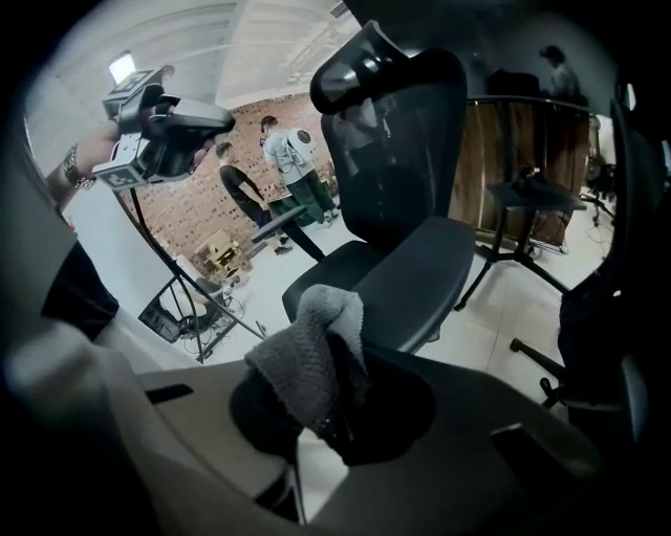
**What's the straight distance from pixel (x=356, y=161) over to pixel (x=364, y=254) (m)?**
0.36

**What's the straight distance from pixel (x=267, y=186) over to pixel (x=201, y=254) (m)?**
1.64

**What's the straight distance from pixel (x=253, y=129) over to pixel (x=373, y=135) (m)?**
3.21

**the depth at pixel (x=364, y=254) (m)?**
0.67

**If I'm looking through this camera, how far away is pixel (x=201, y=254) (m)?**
1.88

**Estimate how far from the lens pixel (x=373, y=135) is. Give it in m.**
0.38

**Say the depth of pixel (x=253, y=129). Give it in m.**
2.15

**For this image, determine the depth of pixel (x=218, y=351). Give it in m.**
1.30

